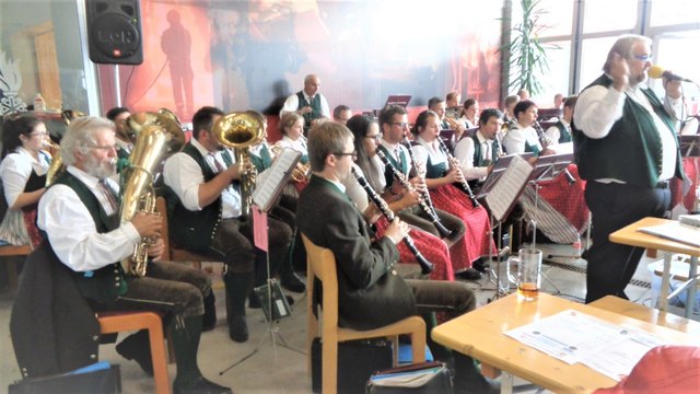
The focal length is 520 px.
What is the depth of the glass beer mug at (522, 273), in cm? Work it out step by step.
Edge pixels: (526, 247), (526, 299)
Real span ≈ 18.3 cm
Span in pixels = 299 − 247 = 52 px
Distance from the camera = focal length × real span ÷ span in pixels = 520 × 18.3 ÷ 52 = 183.0 cm
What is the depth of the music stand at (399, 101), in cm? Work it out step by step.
Edge pixels: (386, 100), (410, 101)
Real span ≈ 34.5 cm
Span in pixels = √((410 − 386)² + (101 − 100)²) = 24 px
Distance from the camera = focal length × real span ÷ span in pixels = 520 × 34.5 ÷ 24 = 747.5 cm
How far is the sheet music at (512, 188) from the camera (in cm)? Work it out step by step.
Edge pixels: (526, 160), (491, 214)
Real span ≈ 31.7 cm
Span in pixels = √((526 − 491)² + (214 − 160)²) = 64 px
Distance from the camera = focal length × real span ÷ span in pixels = 520 × 31.7 ÷ 64 = 257.6 cm
